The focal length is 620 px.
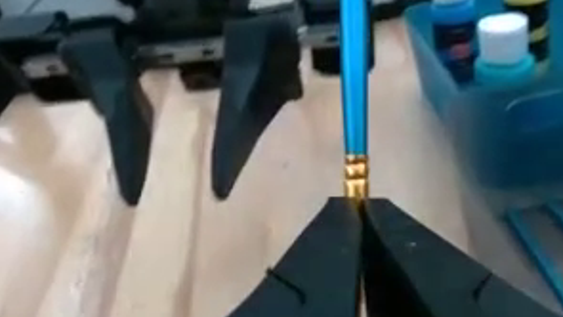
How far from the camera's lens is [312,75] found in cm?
58.4

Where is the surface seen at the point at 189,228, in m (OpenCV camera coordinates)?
(-0.061, 0.046, 0.418)

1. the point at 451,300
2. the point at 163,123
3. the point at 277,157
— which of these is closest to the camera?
the point at 451,300

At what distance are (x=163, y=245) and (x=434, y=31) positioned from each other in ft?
0.83

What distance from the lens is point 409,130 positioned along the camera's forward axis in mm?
465

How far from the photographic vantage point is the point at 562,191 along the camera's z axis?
0.37 m

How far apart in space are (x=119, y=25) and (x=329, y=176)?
0.20 metres

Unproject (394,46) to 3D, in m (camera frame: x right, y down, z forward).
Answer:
(0.111, -0.110, 0.601)

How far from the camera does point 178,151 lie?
0.51 meters

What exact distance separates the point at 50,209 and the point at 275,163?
17.4 cm

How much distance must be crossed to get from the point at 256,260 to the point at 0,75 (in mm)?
438

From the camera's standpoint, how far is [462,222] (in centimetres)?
36.5

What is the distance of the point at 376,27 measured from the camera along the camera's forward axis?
2.143ft

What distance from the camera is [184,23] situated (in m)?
0.29

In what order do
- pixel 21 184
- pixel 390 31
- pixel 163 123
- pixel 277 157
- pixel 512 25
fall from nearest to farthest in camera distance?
pixel 512 25 < pixel 277 157 < pixel 21 184 < pixel 163 123 < pixel 390 31

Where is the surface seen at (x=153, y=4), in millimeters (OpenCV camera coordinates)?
(-61, -73, 291)

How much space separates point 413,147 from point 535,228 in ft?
0.38

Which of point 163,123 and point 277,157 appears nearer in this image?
point 277,157

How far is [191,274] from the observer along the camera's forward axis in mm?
378

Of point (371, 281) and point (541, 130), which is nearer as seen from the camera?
point (371, 281)

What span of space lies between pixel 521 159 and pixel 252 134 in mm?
177

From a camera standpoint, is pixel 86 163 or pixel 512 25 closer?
pixel 512 25

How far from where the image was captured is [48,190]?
499 mm
